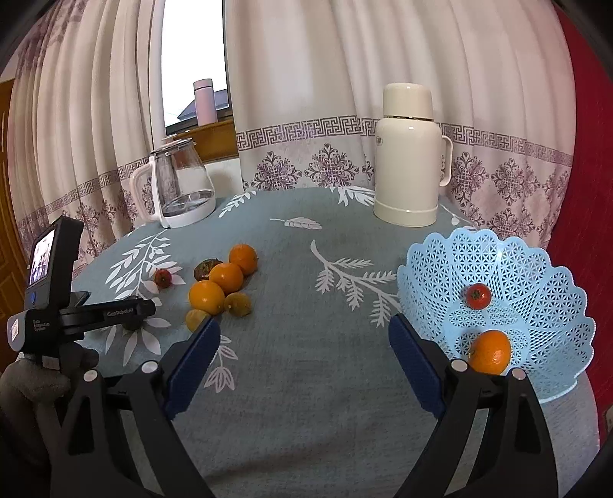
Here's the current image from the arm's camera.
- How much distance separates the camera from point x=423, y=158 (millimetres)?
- It's about 321 mm away.
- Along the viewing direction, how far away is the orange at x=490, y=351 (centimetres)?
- Roughly 11.8 cm.
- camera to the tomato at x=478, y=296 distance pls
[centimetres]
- 18.0 cm.
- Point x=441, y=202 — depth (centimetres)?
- The camera is 45.2 cm from point x=441, y=202.
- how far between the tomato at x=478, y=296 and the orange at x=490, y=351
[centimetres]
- roughly 7.7 cm
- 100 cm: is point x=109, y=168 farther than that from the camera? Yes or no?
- No
